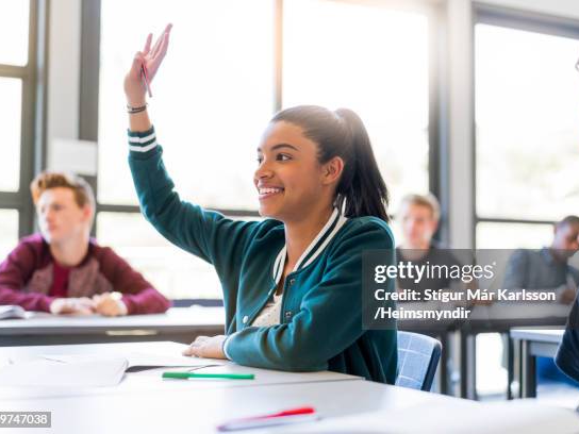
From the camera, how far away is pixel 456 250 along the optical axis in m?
5.24

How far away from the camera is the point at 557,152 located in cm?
580

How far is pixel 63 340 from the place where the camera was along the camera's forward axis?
2528mm

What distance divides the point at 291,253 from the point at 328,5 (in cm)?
365

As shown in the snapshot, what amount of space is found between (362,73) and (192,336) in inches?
118

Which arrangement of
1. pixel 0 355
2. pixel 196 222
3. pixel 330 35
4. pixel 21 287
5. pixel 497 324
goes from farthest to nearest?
pixel 330 35, pixel 497 324, pixel 21 287, pixel 196 222, pixel 0 355

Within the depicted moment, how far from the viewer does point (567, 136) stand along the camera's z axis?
19.1 feet

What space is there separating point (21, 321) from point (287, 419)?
2.00 metres

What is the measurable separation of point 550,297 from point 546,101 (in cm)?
217

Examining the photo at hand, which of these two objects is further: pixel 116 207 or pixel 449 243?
pixel 449 243

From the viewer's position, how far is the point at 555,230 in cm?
552

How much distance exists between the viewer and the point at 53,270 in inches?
129

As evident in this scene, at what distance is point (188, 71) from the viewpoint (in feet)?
15.0

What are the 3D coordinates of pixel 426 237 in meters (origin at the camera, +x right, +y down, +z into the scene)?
(0.89, 0.13, 4.61)

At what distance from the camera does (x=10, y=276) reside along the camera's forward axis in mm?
3171

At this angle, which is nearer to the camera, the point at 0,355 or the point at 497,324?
the point at 0,355

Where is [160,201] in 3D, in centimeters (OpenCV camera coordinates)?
(-33, -4, 185)

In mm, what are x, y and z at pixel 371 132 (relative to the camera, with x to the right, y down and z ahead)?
(596, -611, 5150)

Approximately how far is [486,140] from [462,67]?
23.6 inches

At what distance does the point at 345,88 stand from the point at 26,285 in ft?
8.96

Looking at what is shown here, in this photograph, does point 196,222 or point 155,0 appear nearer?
point 196,222

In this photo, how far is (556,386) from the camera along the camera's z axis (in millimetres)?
3598

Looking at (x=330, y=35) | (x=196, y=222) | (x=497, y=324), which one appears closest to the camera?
(x=196, y=222)
